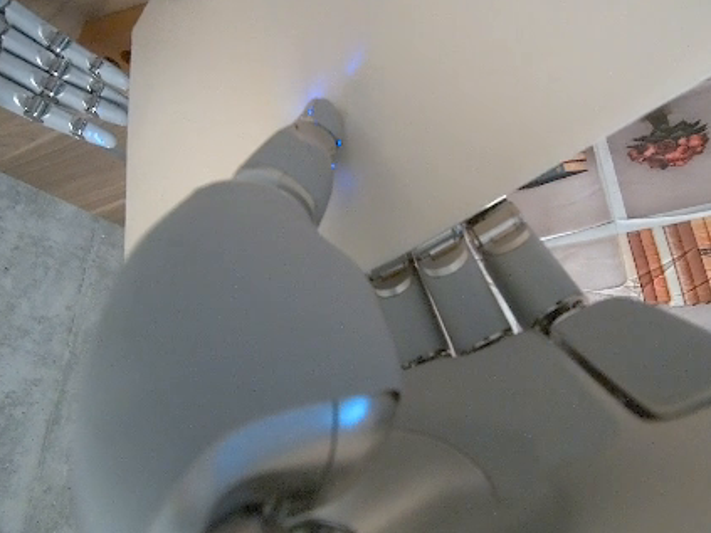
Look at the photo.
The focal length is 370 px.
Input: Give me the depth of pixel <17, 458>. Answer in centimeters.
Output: 66.6cm.
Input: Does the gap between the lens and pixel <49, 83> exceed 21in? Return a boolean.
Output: False
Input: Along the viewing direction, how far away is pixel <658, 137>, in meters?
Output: 0.532m.
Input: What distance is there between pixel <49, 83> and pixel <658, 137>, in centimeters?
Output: 73.8cm.
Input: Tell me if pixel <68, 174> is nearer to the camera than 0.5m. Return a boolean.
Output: False
